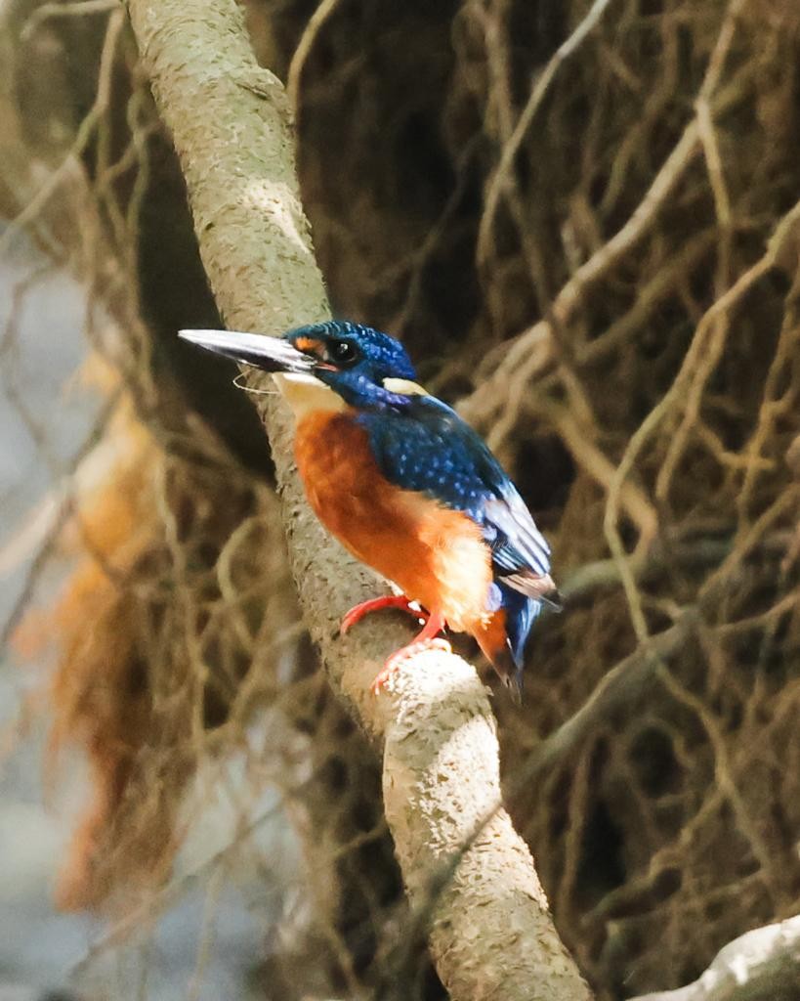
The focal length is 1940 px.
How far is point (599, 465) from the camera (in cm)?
65.2
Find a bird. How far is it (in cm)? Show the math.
Location: (405, 489)
Edge pixels: (288, 332), (522, 680)
Apparent size = sqrt((522 - 288)**2 + (680 - 332)**2) = 419 px
Actual size ~ 10.0 cm
Depth = focal length * actual size / apparent size = 1940 * 10.0 / 419 = 46.3 cm
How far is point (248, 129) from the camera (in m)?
0.508
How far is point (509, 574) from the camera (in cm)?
47.4
